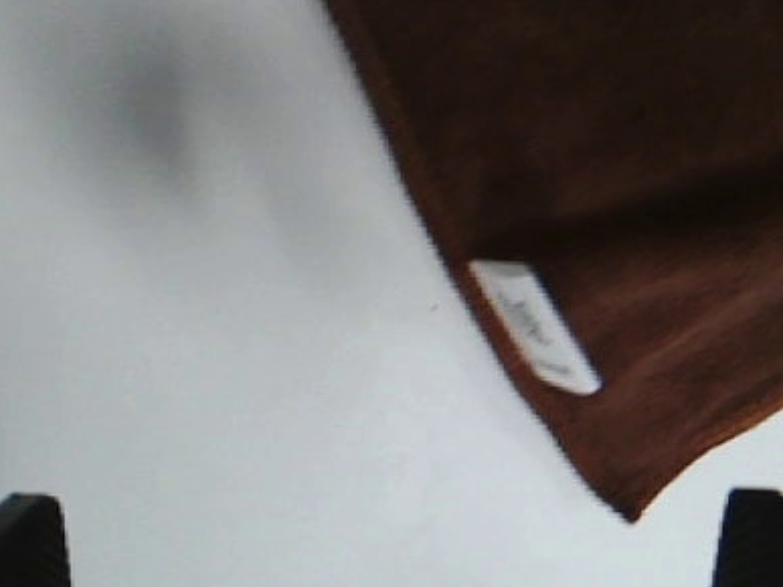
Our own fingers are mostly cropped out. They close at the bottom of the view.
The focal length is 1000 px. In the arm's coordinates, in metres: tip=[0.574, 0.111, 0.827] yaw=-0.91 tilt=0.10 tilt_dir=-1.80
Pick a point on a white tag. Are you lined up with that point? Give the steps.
White tag: pixel (512, 290)
Going straight down, the gripper lands at: (356, 256)
Error right in the picture ~ 0.033 m
Error up in the picture ~ -0.005 m
Picture right, in the arm's axes = (cos(yaw), sin(yaw)) = (cos(-0.91), sin(-0.91)) = (0.614, -0.790)
Picture up, in the arm's axes = (-sin(yaw), cos(yaw)) = (0.790, 0.614)
Move = error right * picture right + error up * picture up = 0.033 * (0.614, -0.790) + (-0.005) * (0.790, 0.614) = (0.016, -0.029) m
New position = tip + move = (0.574, 0.111) + (0.016, -0.029) = (0.590, 0.082) m
Distance to move = sqrt(0.016**2 + (-0.029)**2) = 0.033 m
Lined up (within 0.02 m)? 0.033 >= 0.02, so no
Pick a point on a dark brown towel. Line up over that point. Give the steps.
Dark brown towel: pixel (725, 94)
Going straight down, the gripper lands at: (356, 256)
Error right in the picture ~ 0.071 m
Error up in the picture ~ 0.035 m
Picture right, in the arm's axes = (cos(yaw), sin(yaw)) = (cos(-0.91), sin(-0.91)) = (0.614, -0.790)
Picture up, in the arm's axes = (-sin(yaw), cos(yaw)) = (0.790, 0.614)
Move = error right * picture right + error up * picture up = 0.071 * (0.614, -0.790) + 0.035 * (0.790, 0.614) = (0.071, -0.035) m
New position = tip + move = (0.574, 0.111) + (0.071, -0.035) = (0.645, 0.076) m
Distance to move = sqrt(0.071**2 + (-0.035)**2) = 0.079 m
Lined up before the move (within 0.02 m)? 0.079 >= 0.02, so no
